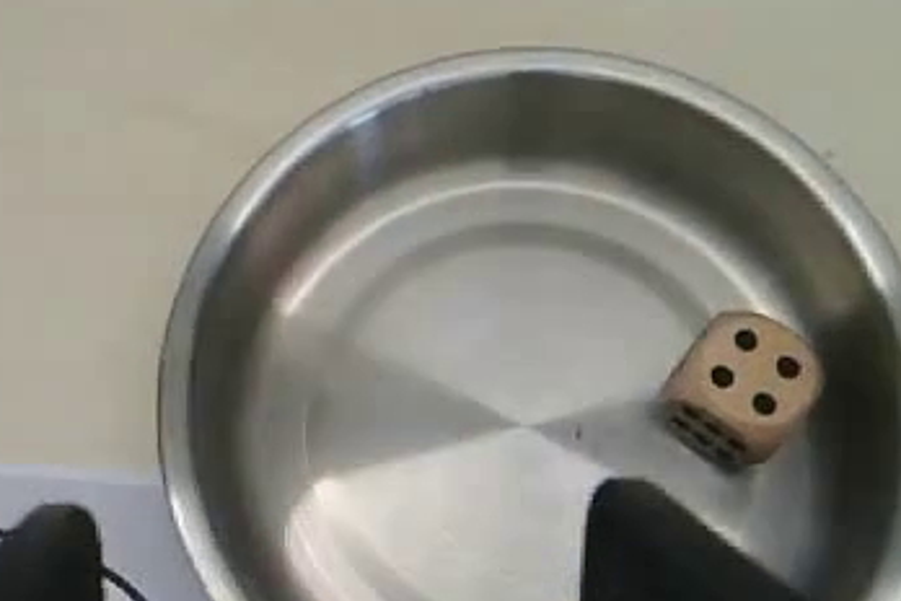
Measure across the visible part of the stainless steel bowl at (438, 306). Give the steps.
Real size ≈ 17.8 cm
Opposite edges: (212, 594), (872, 219)
Apparent size = √((872 − 212)² + (594 − 219)²) = 759 px
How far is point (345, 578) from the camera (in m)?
0.33
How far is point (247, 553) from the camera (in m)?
0.30
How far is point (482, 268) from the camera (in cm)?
35.5
